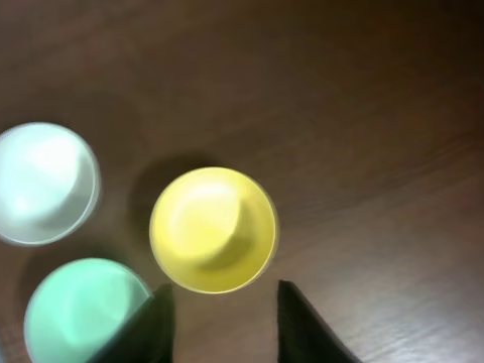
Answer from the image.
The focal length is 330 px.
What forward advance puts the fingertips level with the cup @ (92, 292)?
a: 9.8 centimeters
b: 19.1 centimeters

b

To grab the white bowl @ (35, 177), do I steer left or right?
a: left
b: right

a

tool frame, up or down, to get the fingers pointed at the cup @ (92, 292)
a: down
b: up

a

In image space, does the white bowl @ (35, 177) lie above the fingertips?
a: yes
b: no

a

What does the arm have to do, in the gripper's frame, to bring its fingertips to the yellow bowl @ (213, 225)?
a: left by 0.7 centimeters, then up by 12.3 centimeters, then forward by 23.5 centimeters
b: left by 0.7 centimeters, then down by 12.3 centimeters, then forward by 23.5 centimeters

b

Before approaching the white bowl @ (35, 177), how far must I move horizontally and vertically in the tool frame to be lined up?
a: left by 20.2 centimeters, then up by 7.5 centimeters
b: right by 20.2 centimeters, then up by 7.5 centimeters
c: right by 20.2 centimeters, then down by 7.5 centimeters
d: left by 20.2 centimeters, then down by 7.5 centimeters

d

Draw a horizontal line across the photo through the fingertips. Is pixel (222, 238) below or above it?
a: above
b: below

a

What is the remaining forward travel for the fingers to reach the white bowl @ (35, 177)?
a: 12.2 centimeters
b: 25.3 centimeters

b

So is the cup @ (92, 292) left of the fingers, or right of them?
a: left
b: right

a

